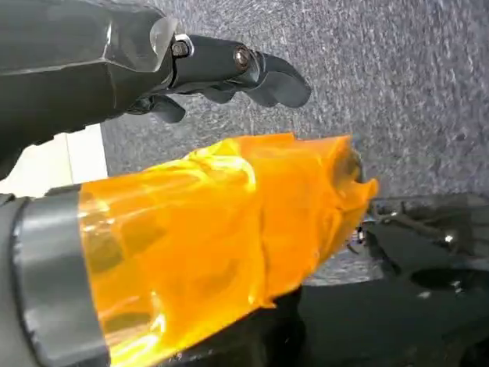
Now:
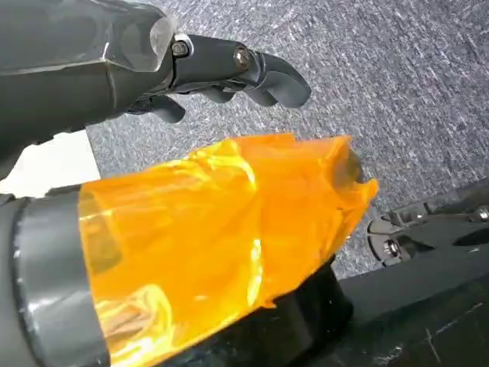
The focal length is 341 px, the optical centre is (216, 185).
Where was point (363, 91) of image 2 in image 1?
[379, 76]
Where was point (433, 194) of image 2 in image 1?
[412, 194]
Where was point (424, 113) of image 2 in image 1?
[430, 115]
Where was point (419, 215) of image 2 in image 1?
[394, 213]
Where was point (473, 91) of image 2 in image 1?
[484, 106]
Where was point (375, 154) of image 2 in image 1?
[371, 143]
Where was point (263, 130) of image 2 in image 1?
hidden
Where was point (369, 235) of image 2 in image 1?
hidden
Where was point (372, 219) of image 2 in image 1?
hidden
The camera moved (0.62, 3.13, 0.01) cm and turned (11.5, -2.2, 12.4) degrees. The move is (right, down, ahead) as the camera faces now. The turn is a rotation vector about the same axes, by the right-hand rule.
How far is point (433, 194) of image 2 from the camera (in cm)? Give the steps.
In image 1: (412, 194)
Lens distortion: small
Corrected for the turn = (412, 194) rotated by (-11.5, 2.2, -12.4) degrees = (437, 218)
Parallax in y = 218 - 194 = 24 px
Pixels from centre = 218 - 185 = 33 px
Depth = (focal length · move down - pixels from centre · move ahead) / parallax = (341 · 3.13 - 33 · 0.01) / 24 = (1067.33 - 0.33) / 24 = 1067 / 24 = 44.5 cm
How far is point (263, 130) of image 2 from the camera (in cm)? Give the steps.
In image 1: hidden, so can't triangulate
Depth ≈ 62.2 cm
